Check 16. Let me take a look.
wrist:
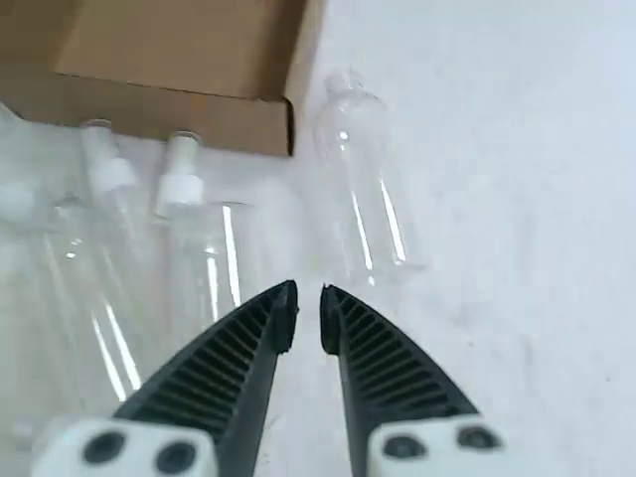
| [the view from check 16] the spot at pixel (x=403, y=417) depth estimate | 8.5 cm |
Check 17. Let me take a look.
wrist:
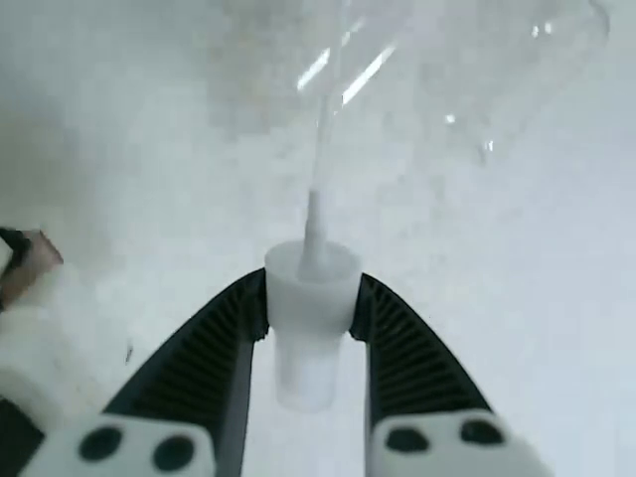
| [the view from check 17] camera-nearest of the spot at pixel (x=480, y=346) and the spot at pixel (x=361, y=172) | the spot at pixel (x=361, y=172) |
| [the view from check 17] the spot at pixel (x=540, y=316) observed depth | 30.9 cm |
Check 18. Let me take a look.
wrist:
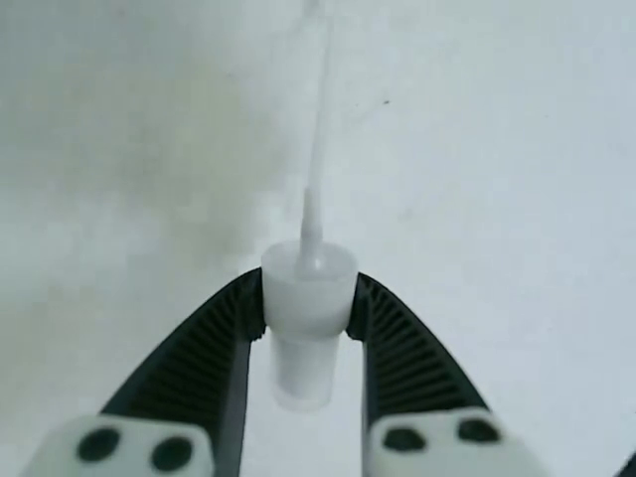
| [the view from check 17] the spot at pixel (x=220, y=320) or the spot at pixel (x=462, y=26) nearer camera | the spot at pixel (x=220, y=320) |
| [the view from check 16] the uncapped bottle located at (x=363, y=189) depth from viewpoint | 24.5 cm |
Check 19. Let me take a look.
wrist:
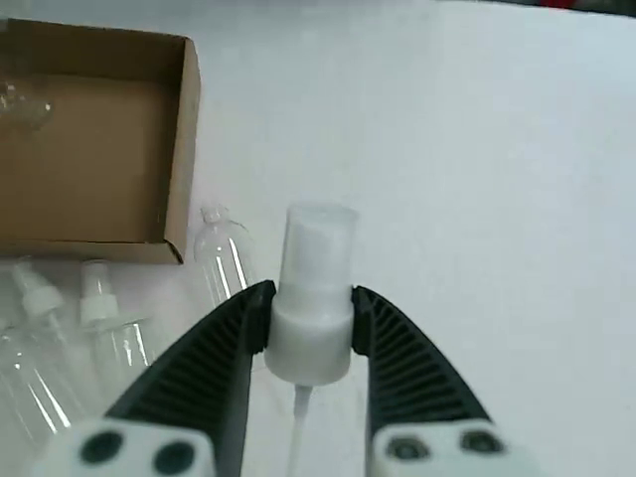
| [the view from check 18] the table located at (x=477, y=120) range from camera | 18.1 cm |
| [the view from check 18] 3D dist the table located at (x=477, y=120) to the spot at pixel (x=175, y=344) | 14.4 cm |
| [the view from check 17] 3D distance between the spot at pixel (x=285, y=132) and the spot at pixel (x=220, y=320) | 12.3 cm |
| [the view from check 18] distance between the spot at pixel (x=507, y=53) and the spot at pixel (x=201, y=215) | 13.4 cm |
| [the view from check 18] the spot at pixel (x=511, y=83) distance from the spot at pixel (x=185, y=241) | 14.3 cm |
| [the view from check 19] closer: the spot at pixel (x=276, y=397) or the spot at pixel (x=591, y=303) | the spot at pixel (x=276, y=397) |
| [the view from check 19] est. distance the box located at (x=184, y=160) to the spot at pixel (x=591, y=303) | 33.9 cm |
